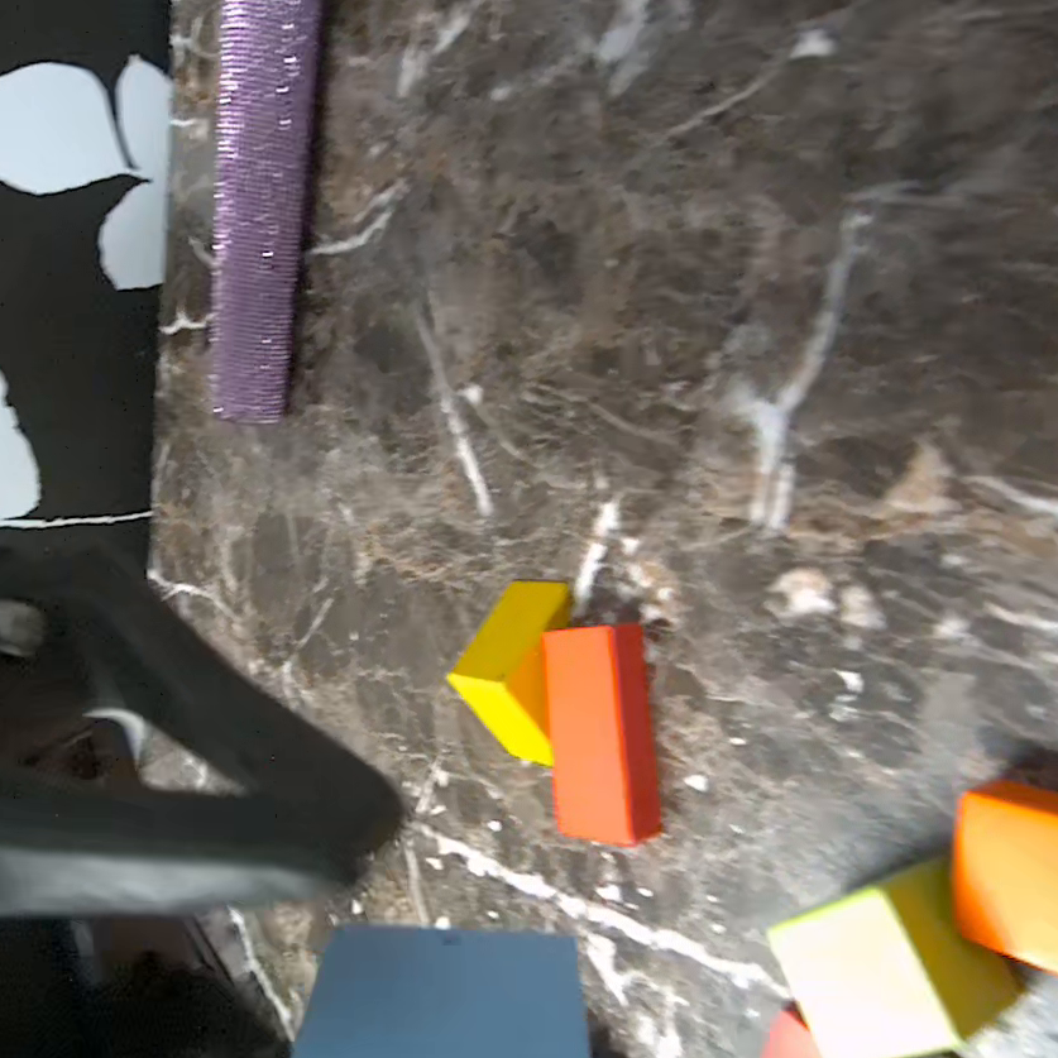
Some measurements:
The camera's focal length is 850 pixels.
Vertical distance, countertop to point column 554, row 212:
0.0 cm
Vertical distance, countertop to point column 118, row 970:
16.0 cm
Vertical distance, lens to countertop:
20.0 cm
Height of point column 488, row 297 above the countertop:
0.0 cm
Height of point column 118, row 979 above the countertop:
16.0 cm
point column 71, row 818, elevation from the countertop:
18.0 cm
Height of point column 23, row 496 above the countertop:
7.3 cm
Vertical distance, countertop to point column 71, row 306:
4.3 cm
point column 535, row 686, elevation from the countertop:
1.5 cm
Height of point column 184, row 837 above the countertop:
17.1 cm
